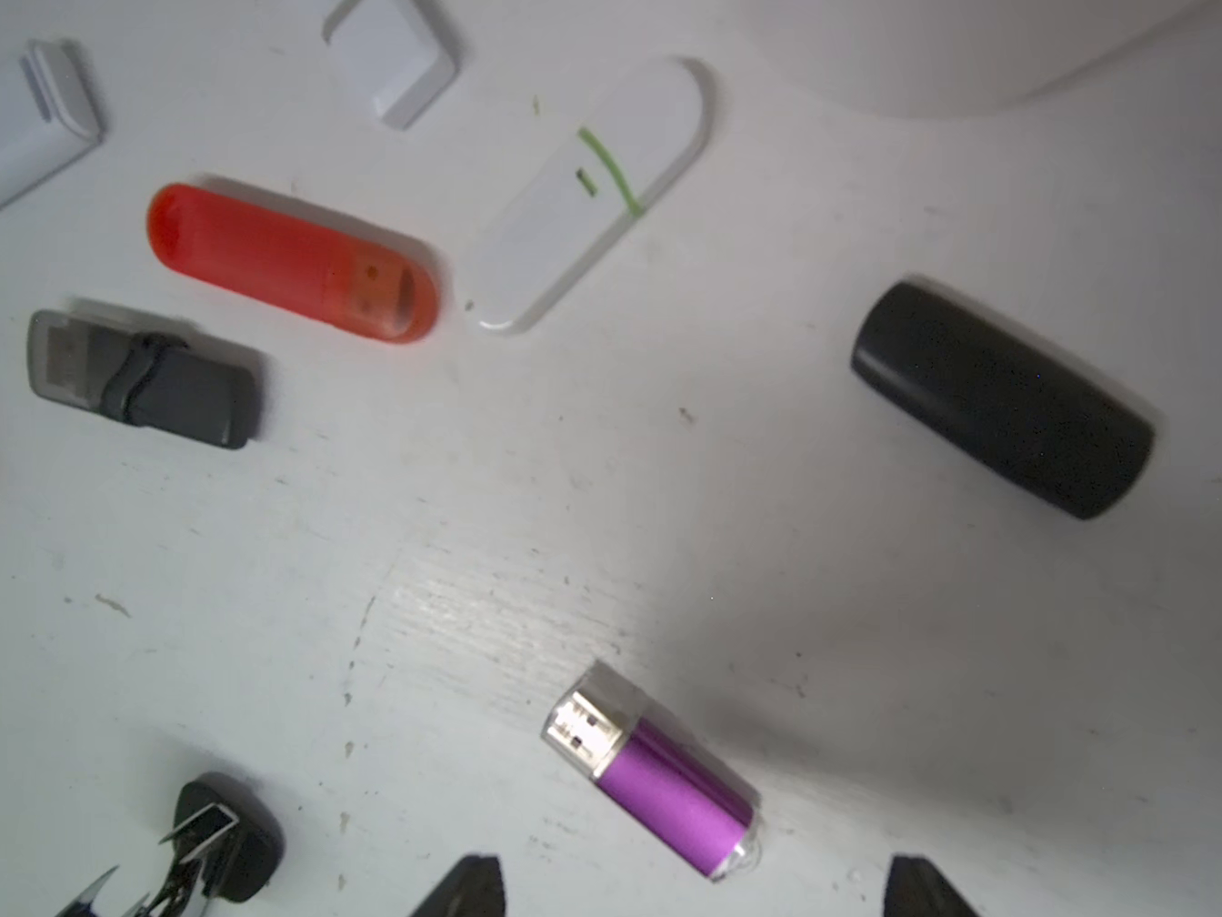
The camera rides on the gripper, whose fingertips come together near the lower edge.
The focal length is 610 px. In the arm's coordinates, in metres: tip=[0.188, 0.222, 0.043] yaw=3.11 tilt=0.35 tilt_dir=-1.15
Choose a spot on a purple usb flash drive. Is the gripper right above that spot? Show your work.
Purple usb flash drive: pixel (600, 730)
Where the gripper would land: (704, 776)
Error right in the image ~ -0.023 m
Error up in the image ~ 0.007 m
Image right, in the arm's axes = (cos(yaw), sin(yaw)) = (cos(3.11), sin(3.11)) = (-1.000, 0.032)
Image up, in the arm's axes = (-sin(yaw), cos(yaw)) = (-0.032, -1.000)
Move = error right * image right + error up * image up = -0.023 * (-1.000, 0.032) + 0.007 * (-0.032, -1.000) = (0.023, -0.008) m
New position = tip + move = (0.188, 0.222) + (0.023, -0.008) = (0.211, 0.214) m
Distance to move = sqrt(0.023**2 + (-0.008)**2) = 0.024 m
Lined up (within 0.02 m)? 0.024 >= 0.02, so no
